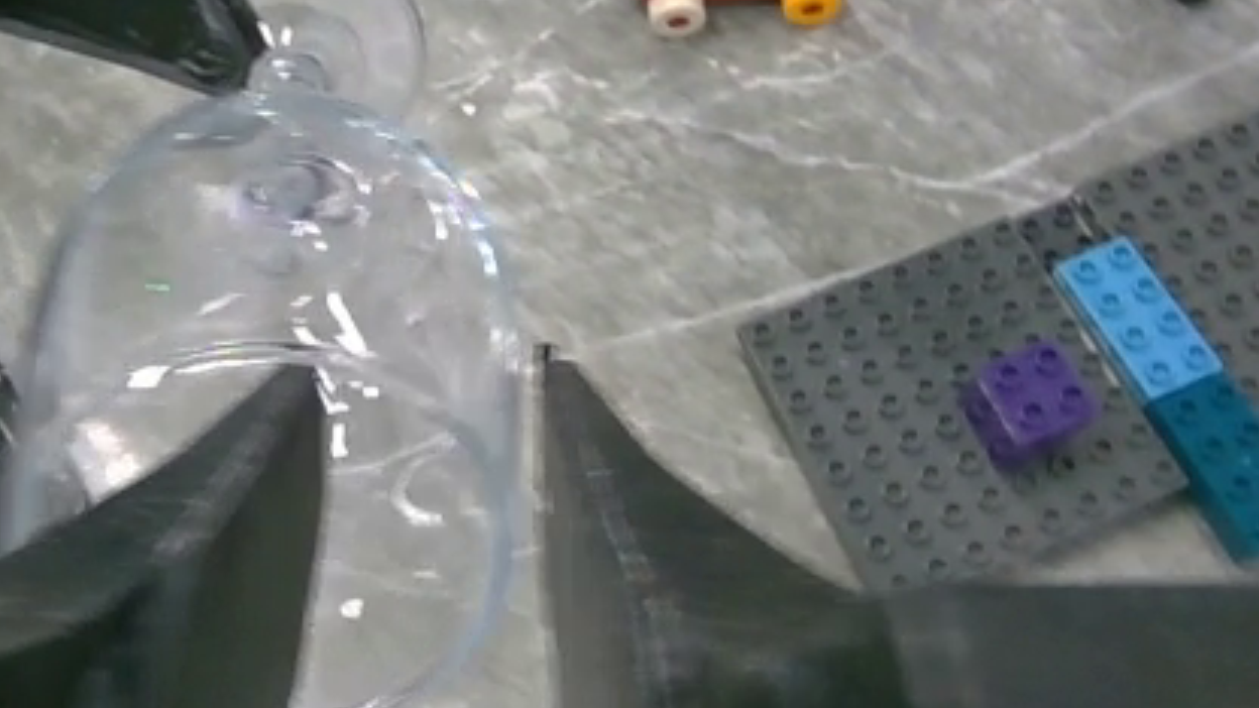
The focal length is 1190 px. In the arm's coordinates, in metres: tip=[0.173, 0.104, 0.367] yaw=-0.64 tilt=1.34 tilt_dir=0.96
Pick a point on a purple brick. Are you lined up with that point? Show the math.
Purple brick: at (1030, 400)
Spot straight below the gripper: (586, 692)
Error right in the image ≈ 0.169 m
Error up in the image ≈ 0.092 m
Image right, in the arm's axes = (cos(yaw), sin(yaw)) = (cos(-0.64), sin(-0.64)) = (0.802, -0.597)
Image up, in the arm's axes = (-sin(yaw), cos(yaw)) = (0.597, 0.802)
Move = error right × image right + error up × image up = 0.169 × (0.802, -0.597) + 0.092 × (0.597, 0.802) = (0.190, -0.027) m
New position = tip + move = (0.173, 0.104) + (0.190, -0.027) = (0.363, 0.077) m
Length of the move = √(0.190² + (-0.027)²) = 0.192 m
Lined up (within 0.02 m)? 0.192 ≥ 0.02, so no
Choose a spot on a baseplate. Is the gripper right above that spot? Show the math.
Baseplate: at (861, 367)
Spot straight below the gripper: (586, 692)
Error right in the image ≈ 0.119 m
Error up in the image ≈ 0.122 m
Image right, in the arm's axes = (cos(yaw), sin(yaw)) = (cos(-0.64), sin(-0.64)) = (0.802, -0.597)
Image up, in the arm's axes = (-sin(yaw), cos(yaw)) = (0.597, 0.802)
Move = error right × image right + error up × image up = 0.119 × (0.802, -0.597) + 0.122 × (0.597, 0.802) = (0.168, 0.027) m
New position = tip + move = (0.173, 0.104) + (0.168, 0.027) = (0.341, 0.131) m
Length of the move = √(0.168² + 0.027²) = 0.170 m
Lined up (within 0.02 m)? 0.170 ≥ 0.02, so no
